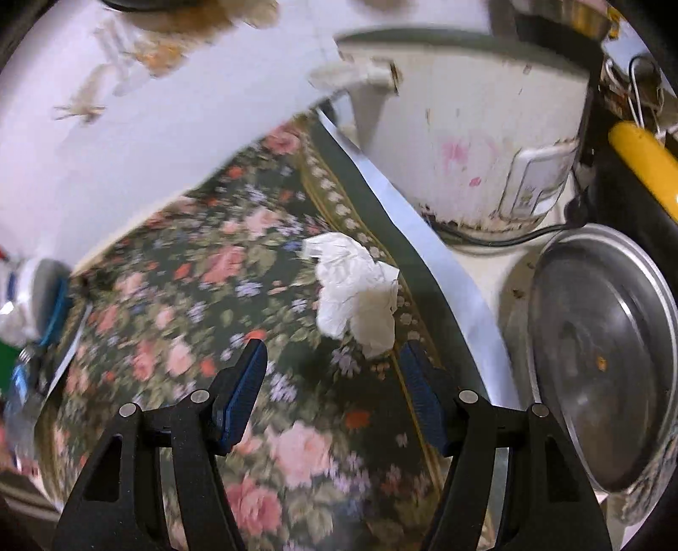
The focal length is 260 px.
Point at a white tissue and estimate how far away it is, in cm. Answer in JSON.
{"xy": [359, 293], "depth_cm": 20.0}
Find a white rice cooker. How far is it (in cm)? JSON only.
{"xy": [469, 121], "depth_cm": 12.3}
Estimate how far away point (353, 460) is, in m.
0.16
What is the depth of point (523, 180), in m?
0.14
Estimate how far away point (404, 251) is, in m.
0.22
